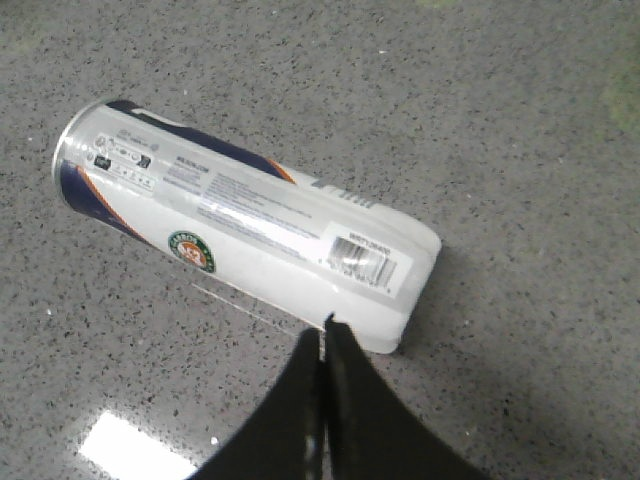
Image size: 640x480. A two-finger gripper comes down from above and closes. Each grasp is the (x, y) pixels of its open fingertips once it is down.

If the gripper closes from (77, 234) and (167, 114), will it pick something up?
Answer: No

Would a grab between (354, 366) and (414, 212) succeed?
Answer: No

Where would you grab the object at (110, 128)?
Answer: [[199, 293], [279, 160]]

